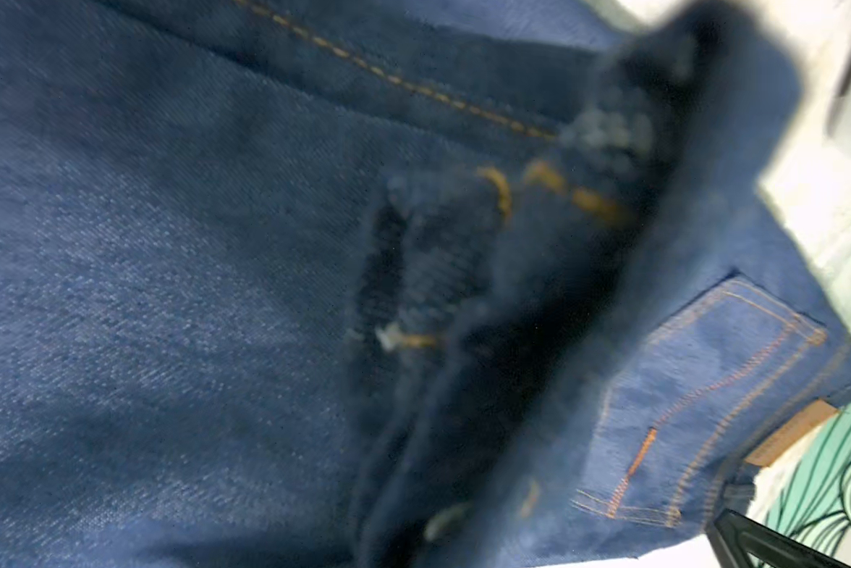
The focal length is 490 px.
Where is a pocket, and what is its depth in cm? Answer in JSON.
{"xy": [700, 394], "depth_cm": 28.0}
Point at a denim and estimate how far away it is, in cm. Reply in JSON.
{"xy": [82, 119], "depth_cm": 9.6}
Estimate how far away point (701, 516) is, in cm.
35.9
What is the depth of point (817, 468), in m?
0.59
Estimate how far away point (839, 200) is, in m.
0.31
